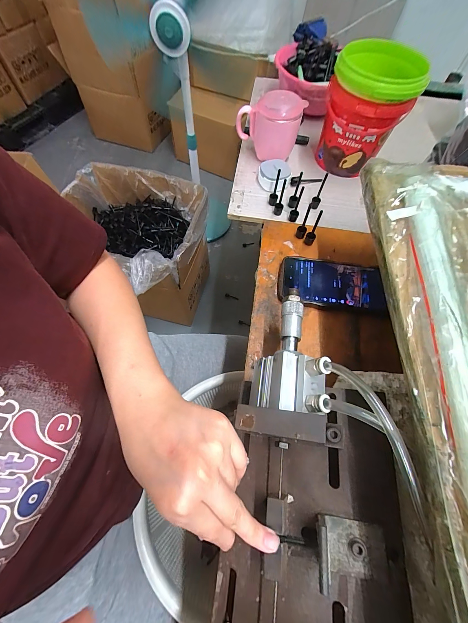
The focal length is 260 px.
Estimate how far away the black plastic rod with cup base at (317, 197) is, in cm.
42.9
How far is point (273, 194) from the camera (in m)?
0.420
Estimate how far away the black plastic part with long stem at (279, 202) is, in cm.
41.6
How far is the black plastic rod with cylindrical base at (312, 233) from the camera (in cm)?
38.1
